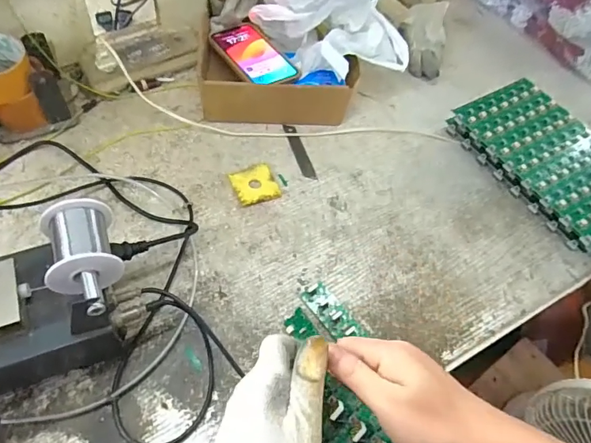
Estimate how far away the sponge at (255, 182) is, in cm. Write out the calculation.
Edge pixels: (237, 197), (279, 182)
True size ≈ 5.9 cm
Size in the image = √((279 - 237)² + (197 - 182)²) = 45 px
Focal length ≈ 440 px
Depth = focal length × true size / size in the image = 440 × 5.9 / 45 = 57.7 cm
